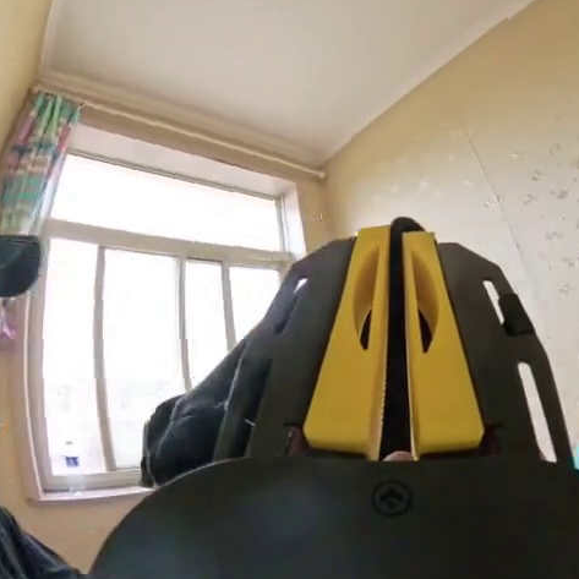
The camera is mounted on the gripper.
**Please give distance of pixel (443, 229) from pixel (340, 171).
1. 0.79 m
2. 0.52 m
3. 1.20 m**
3. 1.20 m

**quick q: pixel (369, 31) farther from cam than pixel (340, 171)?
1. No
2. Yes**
1. No

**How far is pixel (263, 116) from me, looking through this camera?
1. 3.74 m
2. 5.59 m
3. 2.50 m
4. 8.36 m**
3. 2.50 m

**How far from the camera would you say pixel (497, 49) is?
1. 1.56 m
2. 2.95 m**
1. 1.56 m

